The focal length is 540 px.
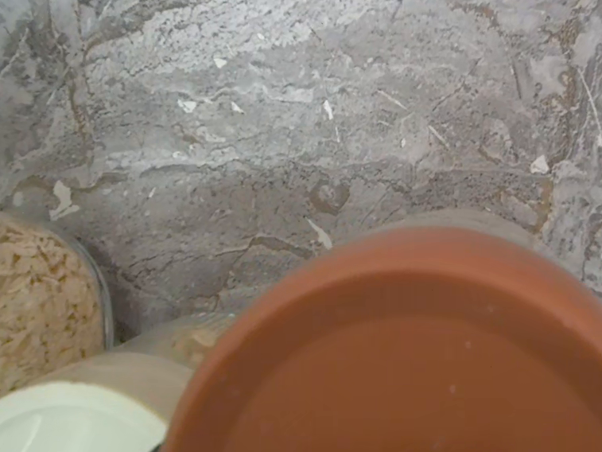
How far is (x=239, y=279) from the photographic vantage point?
0.211 metres

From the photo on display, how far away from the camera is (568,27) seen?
0.162m

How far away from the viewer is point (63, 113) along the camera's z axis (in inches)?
9.21

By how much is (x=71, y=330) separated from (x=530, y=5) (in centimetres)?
18.4

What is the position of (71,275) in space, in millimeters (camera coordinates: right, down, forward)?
(-74, 14, 210)

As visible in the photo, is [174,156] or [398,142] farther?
[174,156]

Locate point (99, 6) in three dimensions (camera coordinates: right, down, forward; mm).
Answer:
(-74, -81, 226)

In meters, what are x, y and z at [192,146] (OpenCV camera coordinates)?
(-0.038, -0.029, 0.215)

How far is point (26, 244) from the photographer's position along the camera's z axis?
0.205 m

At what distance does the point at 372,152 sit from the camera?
0.623ft

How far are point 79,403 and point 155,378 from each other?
0.016m

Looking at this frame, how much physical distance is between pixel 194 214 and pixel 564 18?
5.91 inches

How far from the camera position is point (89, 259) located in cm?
22.2

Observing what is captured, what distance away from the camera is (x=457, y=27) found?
0.578 ft

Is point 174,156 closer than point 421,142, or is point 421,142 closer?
point 421,142

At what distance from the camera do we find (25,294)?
0.196 meters

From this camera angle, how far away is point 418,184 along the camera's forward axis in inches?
7.26

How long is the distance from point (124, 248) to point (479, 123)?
14.1 cm

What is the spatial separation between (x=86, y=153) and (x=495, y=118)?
0.157 meters

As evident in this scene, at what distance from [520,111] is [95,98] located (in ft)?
0.532
